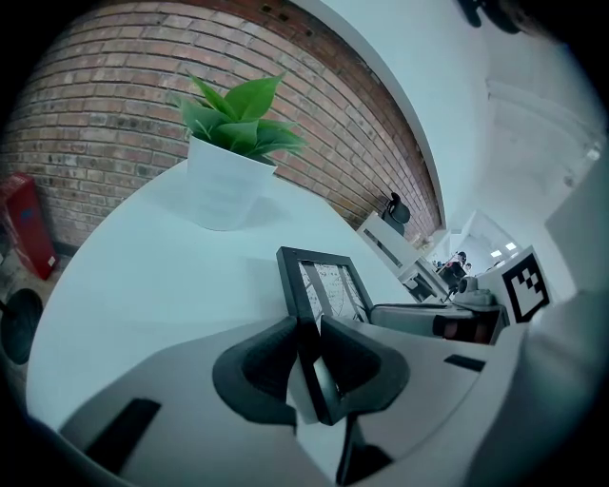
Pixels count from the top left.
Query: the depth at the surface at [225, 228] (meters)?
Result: around 0.170 m
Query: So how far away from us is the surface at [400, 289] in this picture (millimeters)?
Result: around 336 mm
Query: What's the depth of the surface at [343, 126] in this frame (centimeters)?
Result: around 55.8 cm
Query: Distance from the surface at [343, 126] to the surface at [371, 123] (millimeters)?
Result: around 183 mm
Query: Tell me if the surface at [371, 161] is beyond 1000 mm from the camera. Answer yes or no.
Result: no
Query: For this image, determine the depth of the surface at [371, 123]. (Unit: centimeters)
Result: around 58.2 cm
